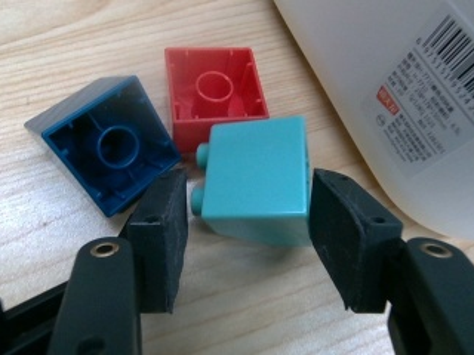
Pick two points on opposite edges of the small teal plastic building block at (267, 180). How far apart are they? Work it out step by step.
Real size ≈ 2.6 cm
Endpoints: (205, 180), (310, 180)
Size in pixels = 310 - 205 = 105 px
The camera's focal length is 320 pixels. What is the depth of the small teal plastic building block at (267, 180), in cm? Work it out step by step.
Distance from the camera = focal length * real size / size in pixels = 320 * 2.6 / 105 = 7.9 cm
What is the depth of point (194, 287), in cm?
10.2
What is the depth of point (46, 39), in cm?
13.4
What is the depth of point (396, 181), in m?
0.11
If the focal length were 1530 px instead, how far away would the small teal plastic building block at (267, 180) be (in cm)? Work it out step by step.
Distance from the camera = focal length * real size / size in pixels = 1530 * 2.6 / 105 = 37.9 cm
